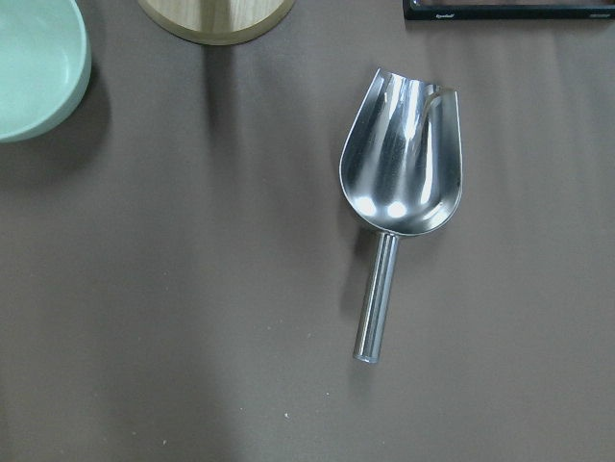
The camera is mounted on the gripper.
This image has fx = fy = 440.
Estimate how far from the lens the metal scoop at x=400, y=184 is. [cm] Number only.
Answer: 35.4
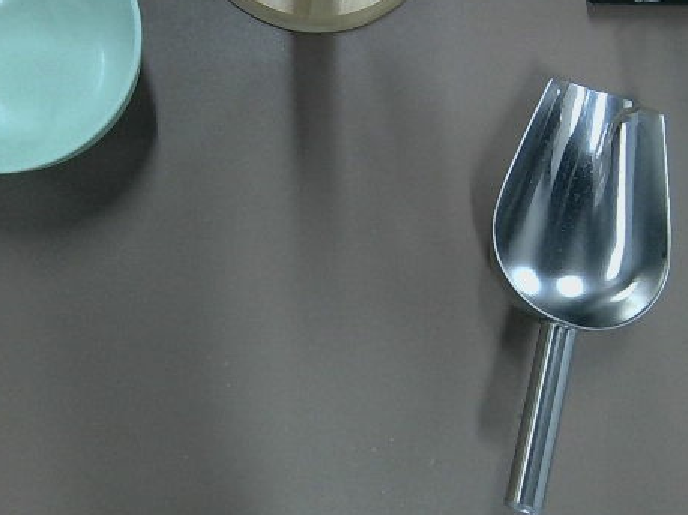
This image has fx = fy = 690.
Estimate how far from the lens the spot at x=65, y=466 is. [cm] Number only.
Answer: 37.5
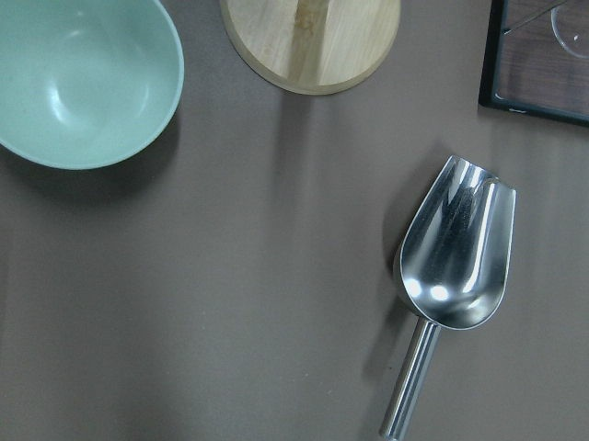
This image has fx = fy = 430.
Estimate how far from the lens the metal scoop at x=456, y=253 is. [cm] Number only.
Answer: 35.6
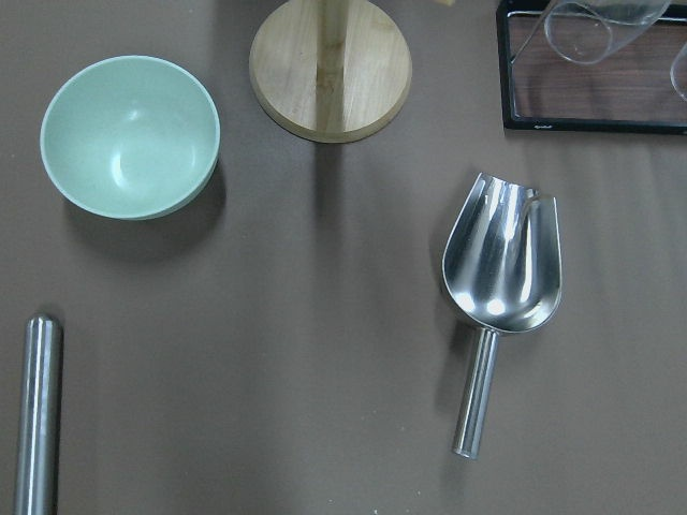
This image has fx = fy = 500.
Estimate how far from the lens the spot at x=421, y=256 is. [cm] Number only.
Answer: 43.1
